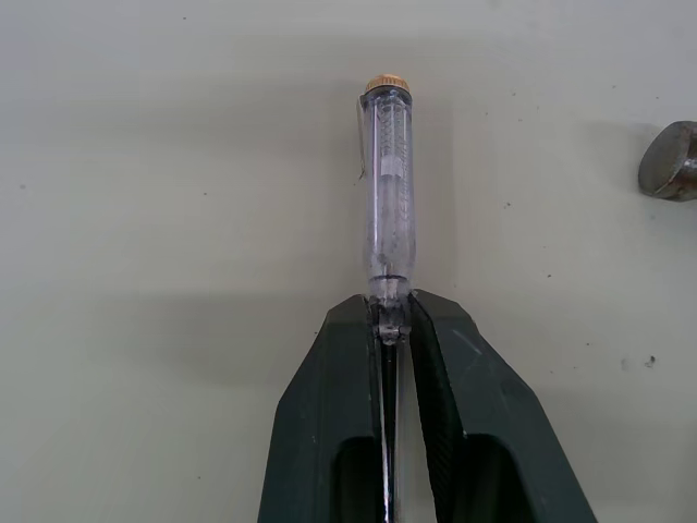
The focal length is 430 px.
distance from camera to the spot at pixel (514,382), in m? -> 0.065
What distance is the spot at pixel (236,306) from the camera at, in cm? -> 10.3
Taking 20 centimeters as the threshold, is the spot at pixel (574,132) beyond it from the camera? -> no
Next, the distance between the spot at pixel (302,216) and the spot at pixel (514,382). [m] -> 0.066
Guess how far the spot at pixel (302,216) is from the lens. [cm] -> 11.0
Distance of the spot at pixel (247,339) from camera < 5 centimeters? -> no
